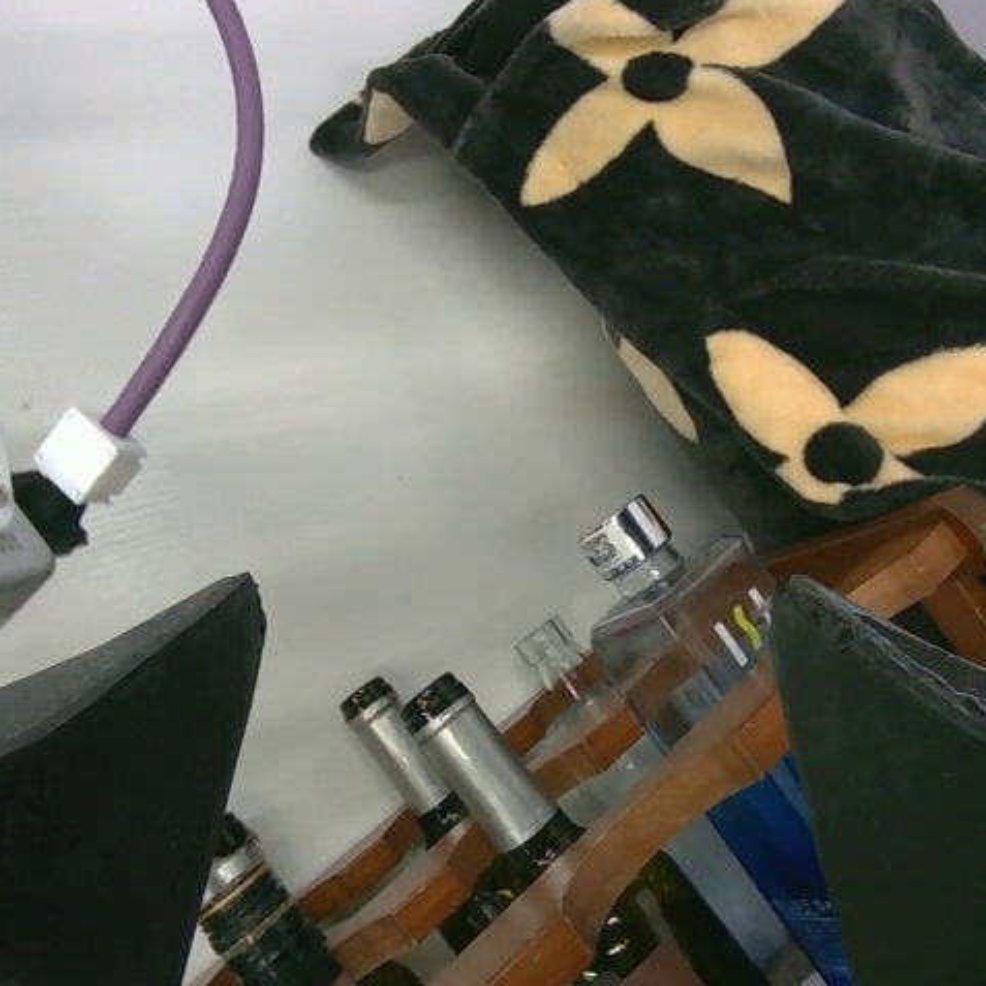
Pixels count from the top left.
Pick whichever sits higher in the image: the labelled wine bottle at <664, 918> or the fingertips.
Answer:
In the image, the fingertips appear higher than the labelled wine bottle at <664, 918>.
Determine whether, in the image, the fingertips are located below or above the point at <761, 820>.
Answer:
The fingertips appear above the point at <761, 820> in the image.
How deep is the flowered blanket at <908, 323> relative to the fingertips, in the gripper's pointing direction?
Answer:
20.3 cm ahead.
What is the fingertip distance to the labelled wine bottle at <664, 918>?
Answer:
I estimate 23.4 cm.
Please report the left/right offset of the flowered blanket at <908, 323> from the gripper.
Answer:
From here, 16.0 cm right.
